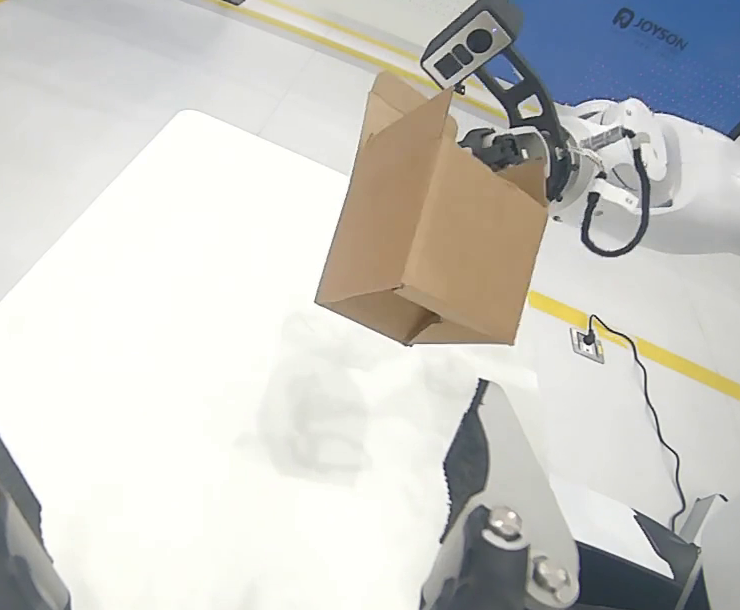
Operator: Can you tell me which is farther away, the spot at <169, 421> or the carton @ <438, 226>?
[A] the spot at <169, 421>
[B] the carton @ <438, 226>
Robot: A
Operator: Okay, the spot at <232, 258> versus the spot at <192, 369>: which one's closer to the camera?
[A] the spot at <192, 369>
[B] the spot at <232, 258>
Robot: A
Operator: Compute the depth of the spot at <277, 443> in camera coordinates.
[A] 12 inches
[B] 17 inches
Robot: B
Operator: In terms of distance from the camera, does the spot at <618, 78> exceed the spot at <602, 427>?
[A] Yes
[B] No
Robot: A
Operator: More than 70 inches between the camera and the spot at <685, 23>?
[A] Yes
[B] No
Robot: A
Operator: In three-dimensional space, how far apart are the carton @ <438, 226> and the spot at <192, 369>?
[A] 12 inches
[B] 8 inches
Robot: A
